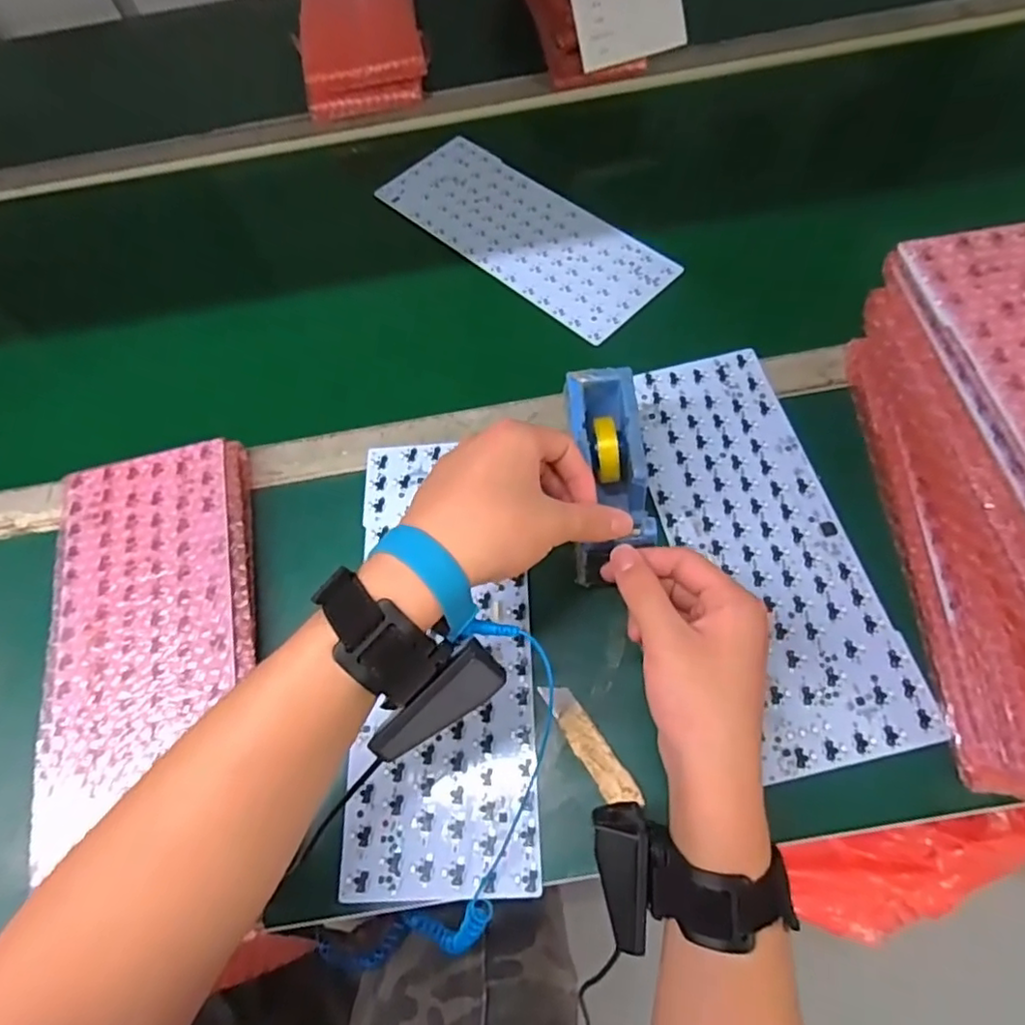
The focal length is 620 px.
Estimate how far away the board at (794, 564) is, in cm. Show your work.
Endpoints: (698, 359), (864, 763)
True size ≈ 31.3 cm
Size in the image = √((864 - 698)² + (763 - 359)²) = 437 px
Depth = focal length × true size / size in the image = 620 × 31.3 / 437 = 44.4 cm
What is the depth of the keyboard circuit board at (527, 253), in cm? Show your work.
Endpoints: (418, 160), (641, 308)
True size ≈ 26.3 cm
Size in the image = √((641 - 418)² + (308 - 160)²) = 268 px
Depth = focal length × true size / size in the image = 620 × 26.3 / 268 = 60.8 cm
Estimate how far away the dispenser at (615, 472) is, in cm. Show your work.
Endpoints: (585, 370), (598, 582)
True size ≈ 14.7 cm
Size in the image = √((598 - 585)² + (582 - 370)²) = 212 px
Depth = focal length × true size / size in the image = 620 × 14.7 / 212 = 43.0 cm
